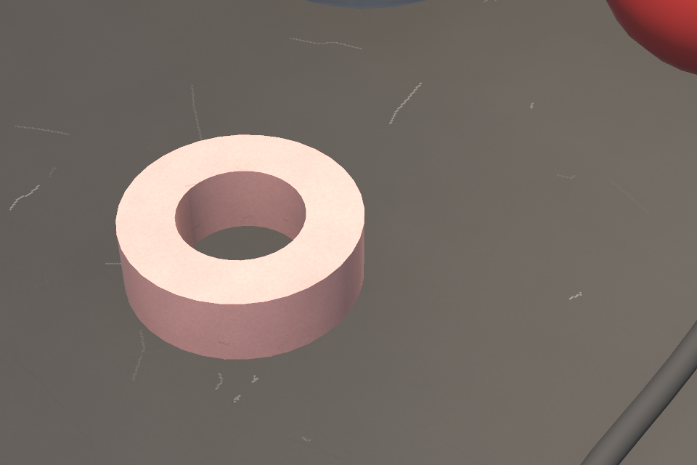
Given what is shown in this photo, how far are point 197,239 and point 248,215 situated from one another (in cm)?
1.5

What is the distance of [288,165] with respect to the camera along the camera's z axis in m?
0.359

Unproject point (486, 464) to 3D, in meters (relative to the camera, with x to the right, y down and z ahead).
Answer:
(0.031, 0.051, 0.315)

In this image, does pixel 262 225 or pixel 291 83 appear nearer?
pixel 262 225

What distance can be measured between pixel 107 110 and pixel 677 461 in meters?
0.189

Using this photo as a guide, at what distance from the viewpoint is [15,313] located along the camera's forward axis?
0.349 m

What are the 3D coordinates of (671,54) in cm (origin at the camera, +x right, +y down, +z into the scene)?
(9.0, -4.9, 39.5)

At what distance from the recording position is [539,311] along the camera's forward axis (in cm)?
34.9

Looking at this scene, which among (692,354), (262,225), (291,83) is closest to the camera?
(692,354)

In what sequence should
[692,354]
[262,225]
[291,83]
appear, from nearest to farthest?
[692,354] < [262,225] < [291,83]

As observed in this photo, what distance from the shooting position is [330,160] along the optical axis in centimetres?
36.1

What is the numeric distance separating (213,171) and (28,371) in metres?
0.067

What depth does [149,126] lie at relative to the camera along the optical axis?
40.1 cm

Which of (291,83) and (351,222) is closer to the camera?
(351,222)

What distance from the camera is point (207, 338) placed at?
334mm

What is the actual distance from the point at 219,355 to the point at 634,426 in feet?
0.320

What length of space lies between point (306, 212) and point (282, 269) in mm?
21

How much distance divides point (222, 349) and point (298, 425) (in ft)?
0.090

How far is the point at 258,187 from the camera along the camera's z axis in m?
0.361

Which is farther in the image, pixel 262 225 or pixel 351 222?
pixel 262 225

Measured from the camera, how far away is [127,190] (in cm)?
35.3

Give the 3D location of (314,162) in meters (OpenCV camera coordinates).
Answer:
(-0.009, -0.018, 0.360)

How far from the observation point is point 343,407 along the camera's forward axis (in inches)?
12.87
